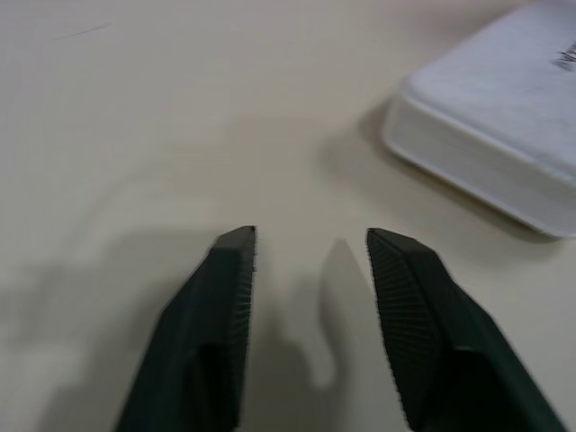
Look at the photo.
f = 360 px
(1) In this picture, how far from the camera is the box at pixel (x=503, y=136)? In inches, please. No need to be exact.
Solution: 4 inches
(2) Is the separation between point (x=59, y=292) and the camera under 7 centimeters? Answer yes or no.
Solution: no
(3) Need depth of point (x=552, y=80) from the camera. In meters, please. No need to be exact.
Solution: 0.13 meters
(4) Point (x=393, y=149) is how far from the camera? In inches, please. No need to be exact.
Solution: 6 inches
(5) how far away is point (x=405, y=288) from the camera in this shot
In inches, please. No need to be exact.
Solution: 3 inches
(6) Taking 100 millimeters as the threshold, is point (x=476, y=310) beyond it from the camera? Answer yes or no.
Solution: no
